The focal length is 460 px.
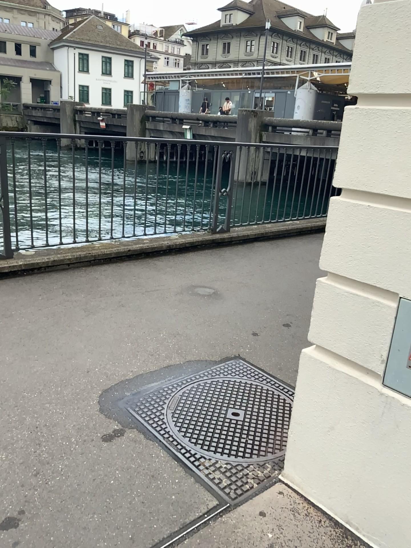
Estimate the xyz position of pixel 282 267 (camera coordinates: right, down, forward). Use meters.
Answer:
(0.77, 0.00, 4.53)

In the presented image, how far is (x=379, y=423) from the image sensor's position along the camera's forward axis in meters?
1.43

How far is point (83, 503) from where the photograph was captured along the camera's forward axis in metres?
1.61

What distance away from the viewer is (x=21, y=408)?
2.11 meters

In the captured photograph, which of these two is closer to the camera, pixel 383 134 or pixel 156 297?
pixel 383 134

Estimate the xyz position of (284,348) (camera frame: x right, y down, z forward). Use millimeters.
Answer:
(507, 513, 2893)

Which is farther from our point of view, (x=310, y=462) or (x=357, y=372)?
(x=310, y=462)

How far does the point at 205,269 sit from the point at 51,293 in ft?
4.73

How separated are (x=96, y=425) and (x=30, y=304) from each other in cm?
149

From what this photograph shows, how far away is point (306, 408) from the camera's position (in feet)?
5.46

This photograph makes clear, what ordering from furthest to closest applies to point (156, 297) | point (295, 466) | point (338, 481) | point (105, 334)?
point (156, 297)
point (105, 334)
point (295, 466)
point (338, 481)

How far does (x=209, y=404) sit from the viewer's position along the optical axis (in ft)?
7.38

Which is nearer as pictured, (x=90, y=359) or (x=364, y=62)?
(x=364, y=62)

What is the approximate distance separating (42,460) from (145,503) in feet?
1.54

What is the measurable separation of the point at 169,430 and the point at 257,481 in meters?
0.47

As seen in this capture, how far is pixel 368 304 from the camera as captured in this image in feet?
4.66

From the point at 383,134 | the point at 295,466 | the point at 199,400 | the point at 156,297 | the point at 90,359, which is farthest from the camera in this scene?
the point at 156,297

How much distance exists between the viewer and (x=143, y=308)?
3320 millimetres

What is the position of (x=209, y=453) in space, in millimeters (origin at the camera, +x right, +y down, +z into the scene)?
(21, 772, 1897)

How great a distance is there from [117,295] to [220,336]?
95 centimetres

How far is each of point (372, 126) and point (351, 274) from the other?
450 mm

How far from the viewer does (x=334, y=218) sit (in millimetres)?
1474

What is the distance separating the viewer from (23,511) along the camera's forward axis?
5.15 feet
